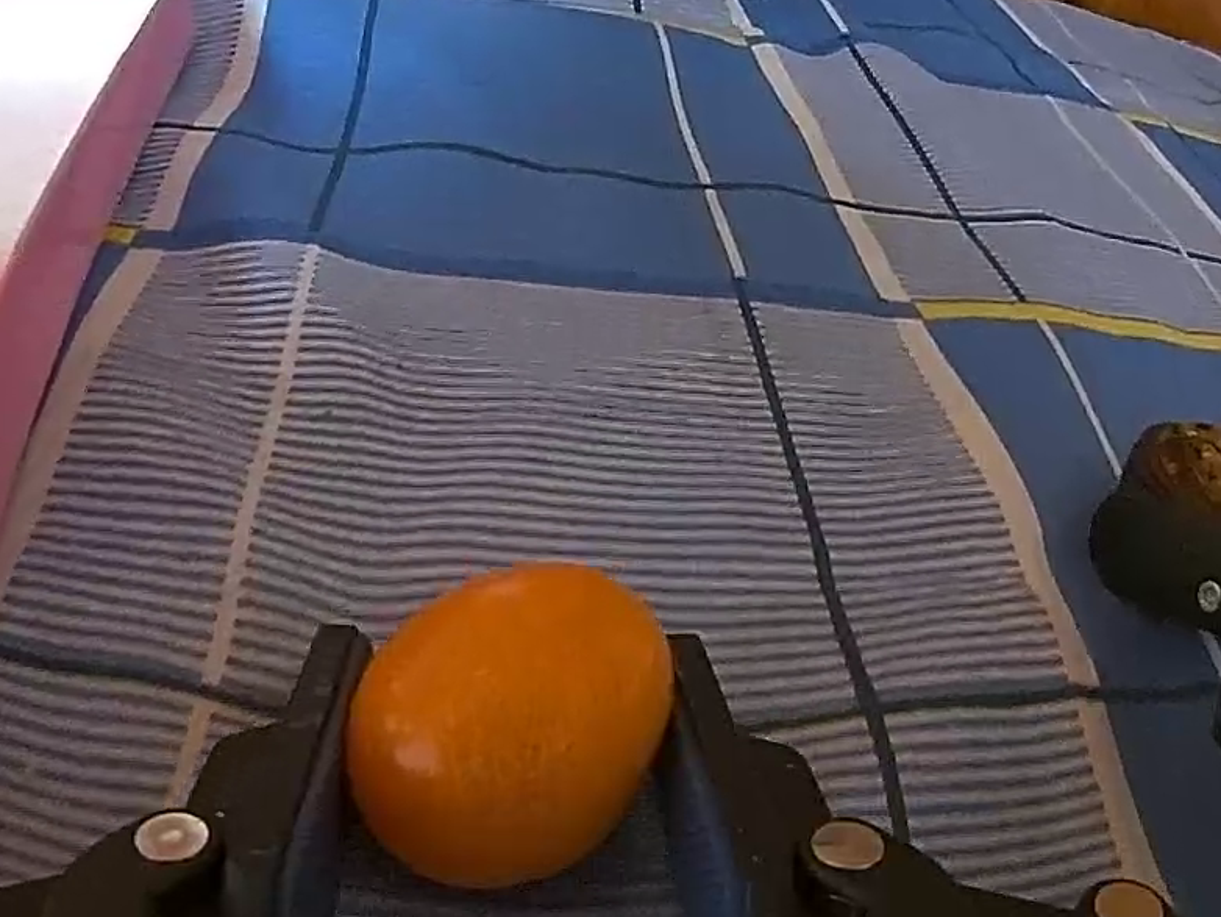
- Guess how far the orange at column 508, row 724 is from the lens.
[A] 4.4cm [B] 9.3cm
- [B] 9.3cm
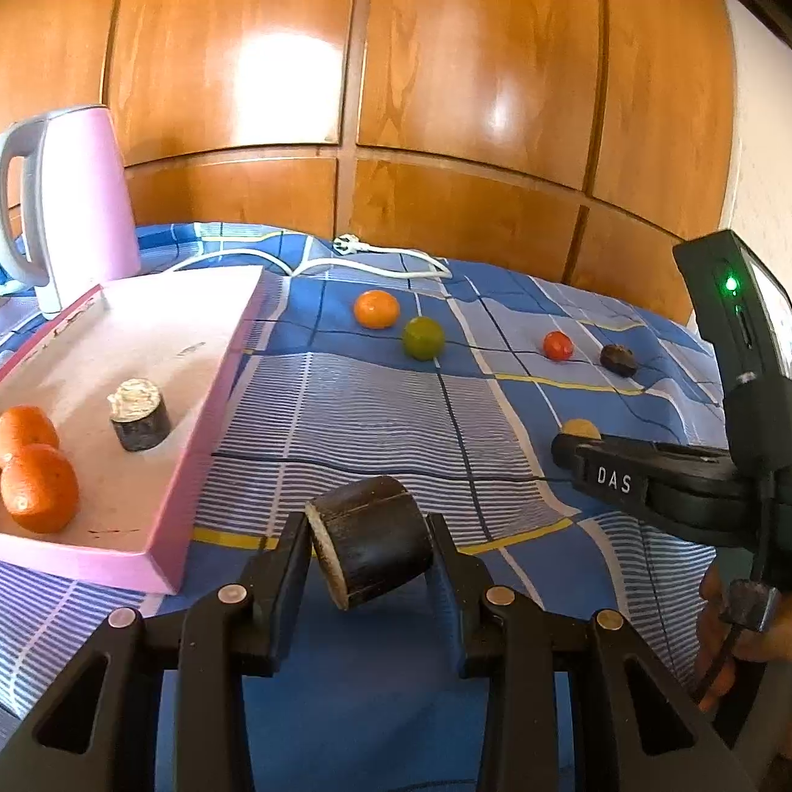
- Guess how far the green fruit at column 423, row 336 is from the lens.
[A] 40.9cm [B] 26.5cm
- [B] 26.5cm
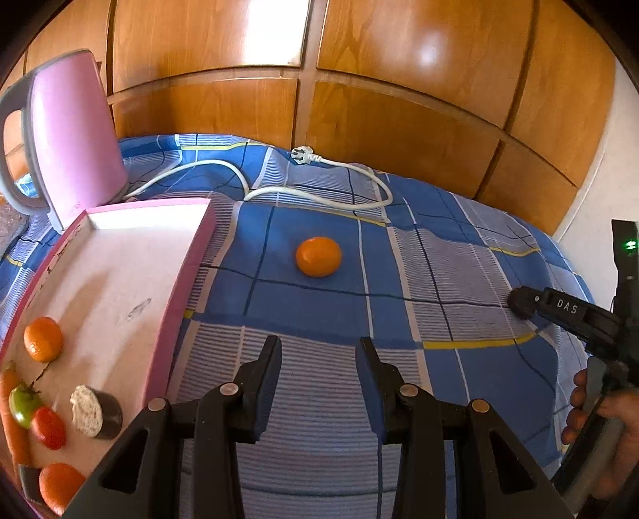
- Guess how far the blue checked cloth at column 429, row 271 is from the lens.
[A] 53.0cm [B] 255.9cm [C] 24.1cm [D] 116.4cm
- [C] 24.1cm
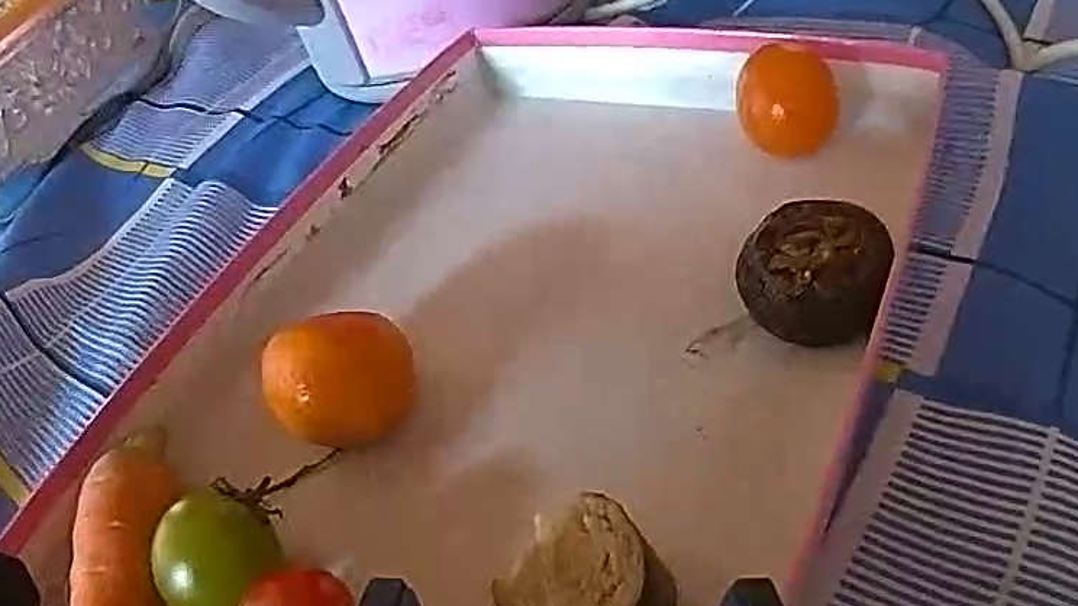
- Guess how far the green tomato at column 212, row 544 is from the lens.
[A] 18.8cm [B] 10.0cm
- [A] 18.8cm
